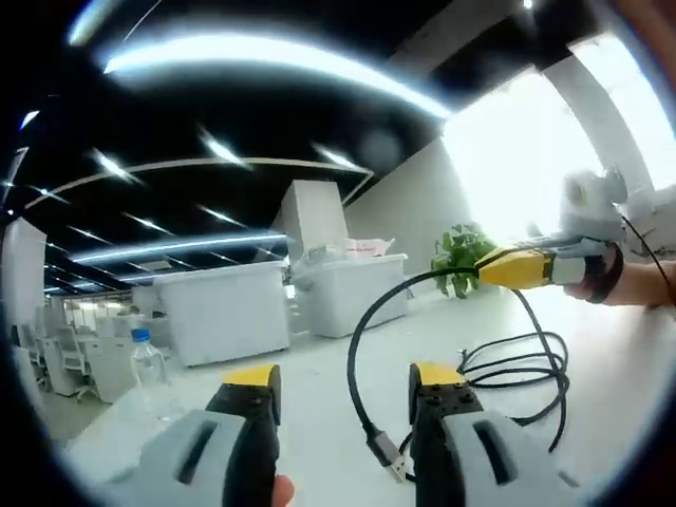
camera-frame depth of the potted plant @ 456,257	87.5 cm
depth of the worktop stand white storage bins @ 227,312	55.5 cm
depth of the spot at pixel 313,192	318.6 cm
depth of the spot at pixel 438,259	95.5 cm
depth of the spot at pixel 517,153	168.4 cm
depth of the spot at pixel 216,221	391.1 cm
